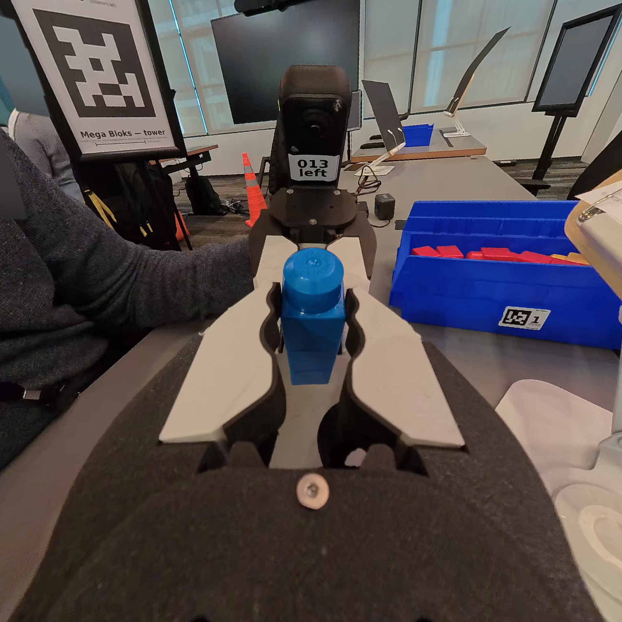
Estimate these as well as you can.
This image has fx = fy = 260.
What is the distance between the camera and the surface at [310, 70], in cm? That's 15.5 cm.
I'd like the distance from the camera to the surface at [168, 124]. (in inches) The depth is 25.3 in.
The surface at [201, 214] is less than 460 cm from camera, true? yes
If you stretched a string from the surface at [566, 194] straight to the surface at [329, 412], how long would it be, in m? Roughly 4.043 m.
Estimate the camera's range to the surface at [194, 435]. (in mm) The camera is 62 mm from the surface at [194, 435].
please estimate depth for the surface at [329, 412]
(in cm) It's roughly 25.8 cm from the lens.
